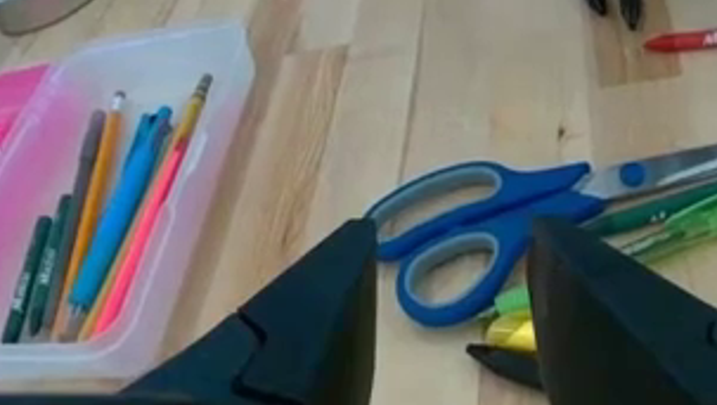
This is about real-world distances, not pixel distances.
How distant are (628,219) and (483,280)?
6.2cm

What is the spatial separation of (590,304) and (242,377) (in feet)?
0.125

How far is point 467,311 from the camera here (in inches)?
11.69

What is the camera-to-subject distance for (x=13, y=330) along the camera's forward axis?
1.235 ft

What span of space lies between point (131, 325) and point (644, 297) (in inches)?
11.09

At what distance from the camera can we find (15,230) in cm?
42.3

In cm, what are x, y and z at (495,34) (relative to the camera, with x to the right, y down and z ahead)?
(7.5, -9.1, 40.7)

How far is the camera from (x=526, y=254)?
311 mm

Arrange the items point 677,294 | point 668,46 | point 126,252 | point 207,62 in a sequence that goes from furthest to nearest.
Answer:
point 207,62 > point 126,252 > point 668,46 > point 677,294

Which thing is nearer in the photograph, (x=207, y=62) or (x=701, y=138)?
(x=701, y=138)

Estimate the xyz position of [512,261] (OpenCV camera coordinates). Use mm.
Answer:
(61, 23, 304)

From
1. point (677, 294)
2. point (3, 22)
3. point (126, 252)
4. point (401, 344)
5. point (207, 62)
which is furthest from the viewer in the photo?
point (3, 22)

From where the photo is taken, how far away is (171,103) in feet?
1.533

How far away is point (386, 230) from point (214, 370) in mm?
281

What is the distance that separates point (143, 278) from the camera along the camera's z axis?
0.340m

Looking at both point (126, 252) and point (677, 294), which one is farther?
point (126, 252)

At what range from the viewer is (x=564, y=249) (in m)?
0.093

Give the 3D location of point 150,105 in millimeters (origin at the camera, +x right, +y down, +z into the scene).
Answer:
(-127, -60, 472)

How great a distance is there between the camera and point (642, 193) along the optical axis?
308 millimetres

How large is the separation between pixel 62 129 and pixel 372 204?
0.223 meters

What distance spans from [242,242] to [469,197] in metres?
0.113

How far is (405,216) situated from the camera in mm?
347
